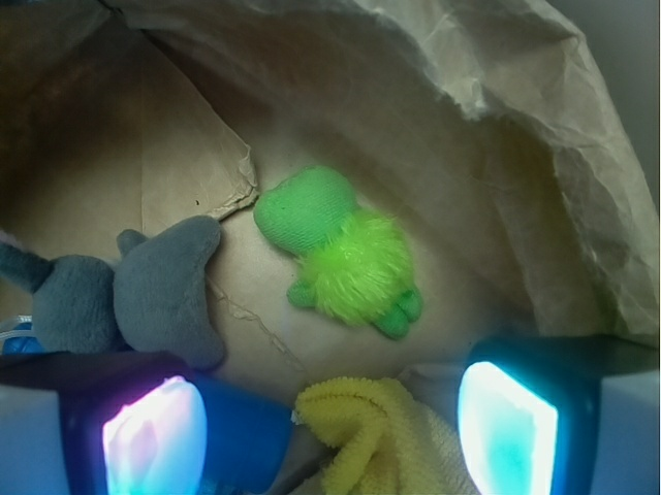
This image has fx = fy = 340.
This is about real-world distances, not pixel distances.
[INFO] distance between the point at column 432, row 417 and the point at column 189, row 153: 0.145 meters.
[INFO] depth of the point at column 571, row 311: 0.084 meters.
[INFO] distance from camera to the point at column 234, row 408: 0.120 meters.
[INFO] distance to the point at column 189, row 153 minus distance to the point at column 432, row 417: 0.030 meters.
[INFO] the point at column 374, row 368 z distance from camera: 0.146 meters.
[INFO] camera range to the point at column 178, row 55: 0.149 meters.
